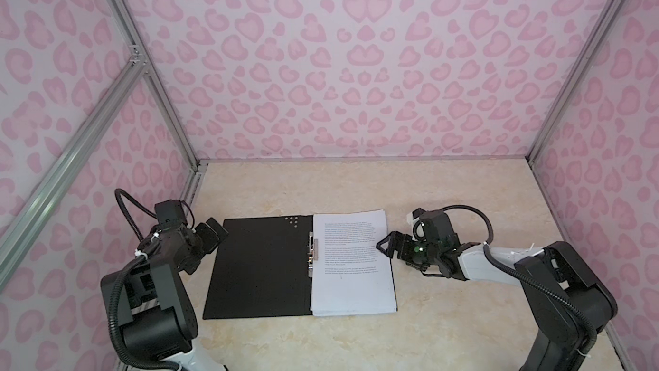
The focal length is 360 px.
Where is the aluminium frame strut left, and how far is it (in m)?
(9, 247), 0.563 m
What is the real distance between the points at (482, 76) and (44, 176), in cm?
107.1
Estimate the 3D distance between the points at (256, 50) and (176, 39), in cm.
20.7
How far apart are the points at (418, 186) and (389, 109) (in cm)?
26.4
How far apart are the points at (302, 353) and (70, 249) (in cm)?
54.9
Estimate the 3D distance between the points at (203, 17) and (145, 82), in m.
0.260
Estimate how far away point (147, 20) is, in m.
0.901
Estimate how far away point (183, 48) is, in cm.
95.9
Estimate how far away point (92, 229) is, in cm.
79.6
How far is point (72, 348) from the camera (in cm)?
73.3
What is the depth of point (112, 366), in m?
0.859
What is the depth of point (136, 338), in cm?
46.7
